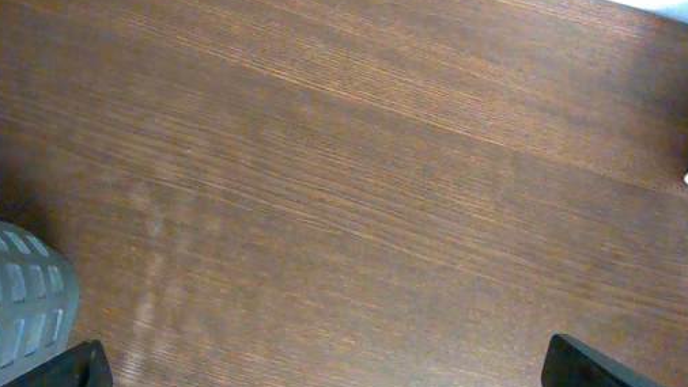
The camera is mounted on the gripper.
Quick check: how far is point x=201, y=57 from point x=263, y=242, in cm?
Just about 15.5 cm.
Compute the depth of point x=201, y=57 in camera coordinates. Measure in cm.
Around 35.0 cm.
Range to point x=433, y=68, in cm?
Approximately 36.3 cm.
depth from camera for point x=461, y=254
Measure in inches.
13.5 in.
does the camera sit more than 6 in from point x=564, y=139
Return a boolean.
True
